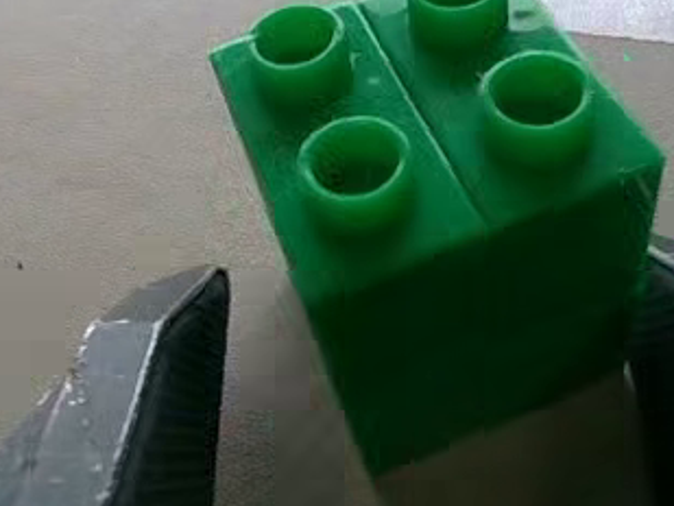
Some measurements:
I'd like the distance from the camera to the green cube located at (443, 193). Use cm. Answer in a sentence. Its depth is about 7.9 cm.
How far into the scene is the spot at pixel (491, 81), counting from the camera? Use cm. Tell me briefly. Roughly 8.1 cm.
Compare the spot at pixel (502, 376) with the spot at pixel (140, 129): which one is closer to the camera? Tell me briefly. the spot at pixel (502, 376)
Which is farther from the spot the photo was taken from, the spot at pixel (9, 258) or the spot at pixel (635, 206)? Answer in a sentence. The spot at pixel (9, 258) is the farther one.
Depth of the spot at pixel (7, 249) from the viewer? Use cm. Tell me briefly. Somewhere near 12.8 cm.
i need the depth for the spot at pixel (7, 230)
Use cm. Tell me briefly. Somewhere near 13.1 cm.
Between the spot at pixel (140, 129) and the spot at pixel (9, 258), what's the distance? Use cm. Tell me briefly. Best guess: 3.0 cm.
